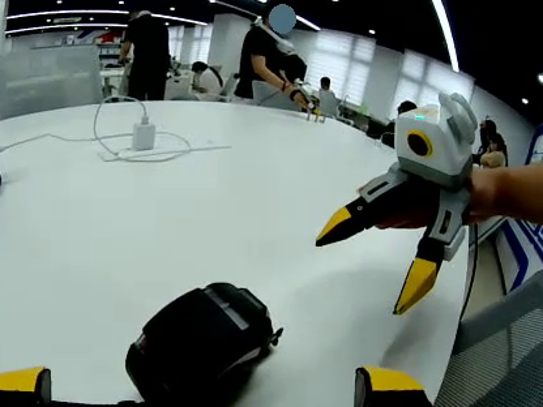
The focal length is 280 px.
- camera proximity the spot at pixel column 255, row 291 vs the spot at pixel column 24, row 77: the spot at pixel column 255, row 291
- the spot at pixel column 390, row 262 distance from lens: 38 centimetres
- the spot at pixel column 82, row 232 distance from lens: 25 centimetres
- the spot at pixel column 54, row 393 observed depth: 11 centimetres
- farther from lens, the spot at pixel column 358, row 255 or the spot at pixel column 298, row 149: the spot at pixel column 298, row 149
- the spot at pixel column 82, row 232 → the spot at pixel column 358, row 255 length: 35 centimetres
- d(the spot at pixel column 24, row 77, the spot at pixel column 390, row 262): 123 centimetres
